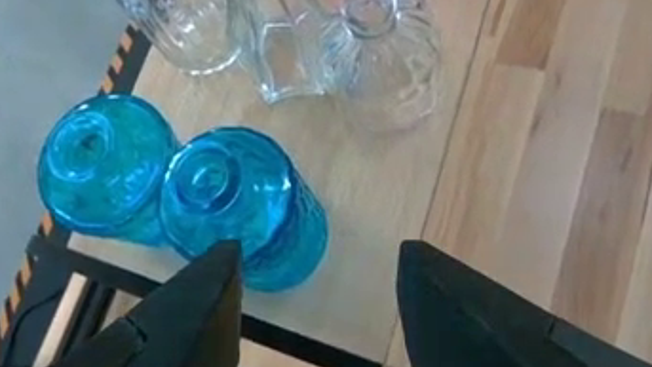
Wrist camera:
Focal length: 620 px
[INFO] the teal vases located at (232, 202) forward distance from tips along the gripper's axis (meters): 0.13
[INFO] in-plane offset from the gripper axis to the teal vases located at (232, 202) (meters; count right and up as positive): -0.03, -0.04
